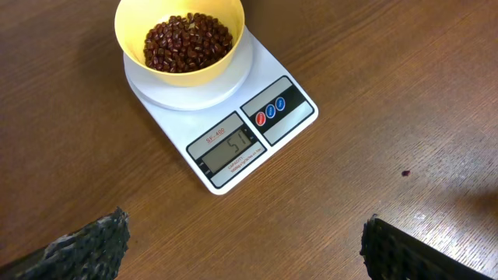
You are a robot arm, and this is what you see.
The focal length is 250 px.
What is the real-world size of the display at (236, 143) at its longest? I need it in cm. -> roughly 5.1 cm
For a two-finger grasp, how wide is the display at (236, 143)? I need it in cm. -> roughly 2.1 cm
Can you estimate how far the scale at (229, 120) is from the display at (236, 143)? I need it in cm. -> roughly 2.7 cm
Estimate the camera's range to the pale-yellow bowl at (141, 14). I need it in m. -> roughly 0.255 m
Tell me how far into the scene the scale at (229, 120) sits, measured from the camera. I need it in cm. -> roughly 27.4 cm
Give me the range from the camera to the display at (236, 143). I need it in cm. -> roughly 27.1 cm
